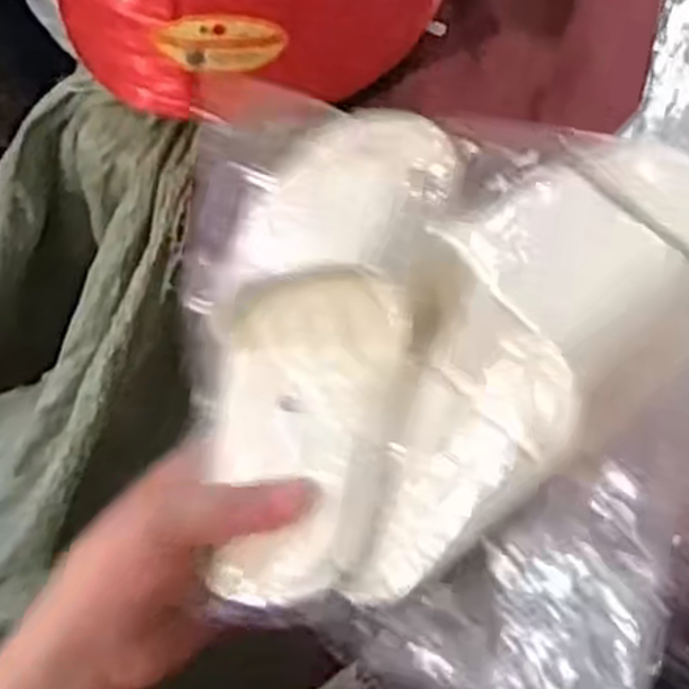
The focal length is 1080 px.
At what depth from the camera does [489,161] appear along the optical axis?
0.485 metres

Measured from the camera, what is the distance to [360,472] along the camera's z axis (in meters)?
0.446

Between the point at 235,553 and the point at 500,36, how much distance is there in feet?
1.419

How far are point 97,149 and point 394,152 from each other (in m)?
0.286

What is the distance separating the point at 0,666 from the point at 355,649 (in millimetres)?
136

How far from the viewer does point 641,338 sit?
16.73 inches

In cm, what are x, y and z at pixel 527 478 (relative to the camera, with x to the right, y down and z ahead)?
(7.4, 5.4, 43.4)

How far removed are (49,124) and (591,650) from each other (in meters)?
0.541

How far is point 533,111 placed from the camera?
0.691 meters

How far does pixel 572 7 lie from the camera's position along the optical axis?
73.0 centimetres

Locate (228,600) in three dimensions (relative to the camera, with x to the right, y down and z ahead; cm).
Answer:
(-4.5, 10.1, 45.0)

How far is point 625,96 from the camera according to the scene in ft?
2.246

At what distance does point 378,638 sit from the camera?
0.452 metres

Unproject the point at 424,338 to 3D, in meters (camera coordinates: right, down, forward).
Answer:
(0.035, -0.003, 0.462)

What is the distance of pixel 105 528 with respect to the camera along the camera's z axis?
0.447 metres

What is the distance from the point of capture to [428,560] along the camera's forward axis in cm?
43.6
